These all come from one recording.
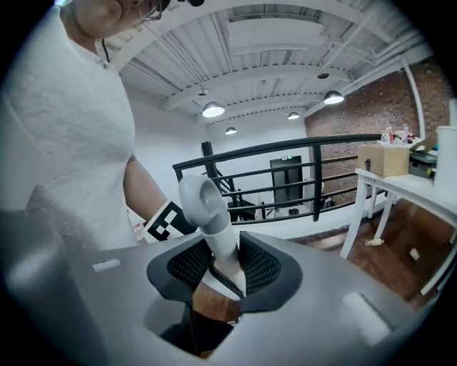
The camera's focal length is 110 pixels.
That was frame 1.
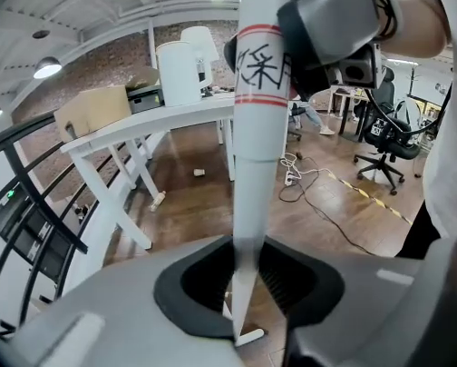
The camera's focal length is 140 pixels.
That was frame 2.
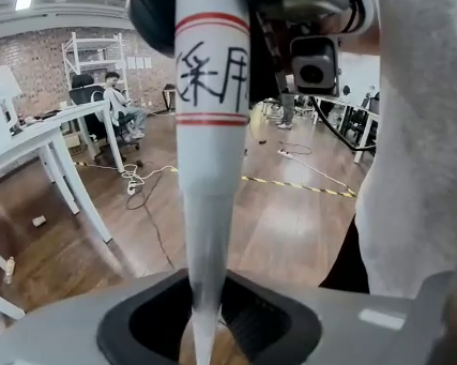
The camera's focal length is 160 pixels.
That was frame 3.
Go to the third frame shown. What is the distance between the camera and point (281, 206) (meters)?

1.26

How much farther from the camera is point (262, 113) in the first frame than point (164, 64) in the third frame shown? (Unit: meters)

1.17

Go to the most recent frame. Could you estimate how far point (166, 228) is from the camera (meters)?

0.98

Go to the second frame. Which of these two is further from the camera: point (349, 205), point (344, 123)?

point (344, 123)

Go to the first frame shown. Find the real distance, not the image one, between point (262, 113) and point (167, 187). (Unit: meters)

5.60

